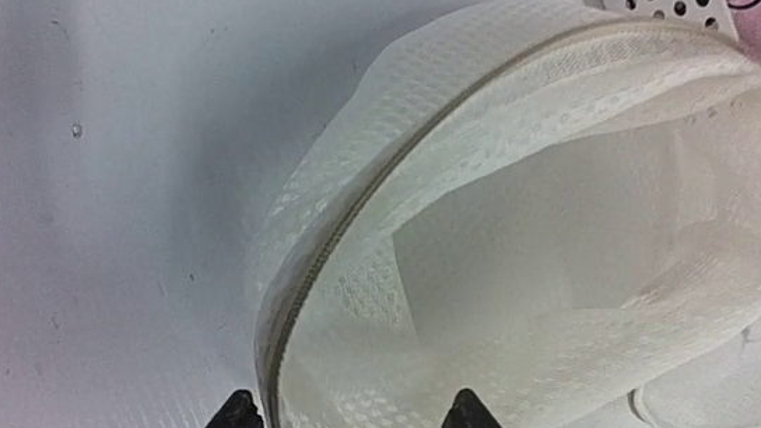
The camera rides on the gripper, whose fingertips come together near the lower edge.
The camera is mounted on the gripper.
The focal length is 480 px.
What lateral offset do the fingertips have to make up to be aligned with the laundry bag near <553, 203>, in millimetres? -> Right: 93 millimetres
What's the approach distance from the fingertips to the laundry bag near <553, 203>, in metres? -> 0.124 metres
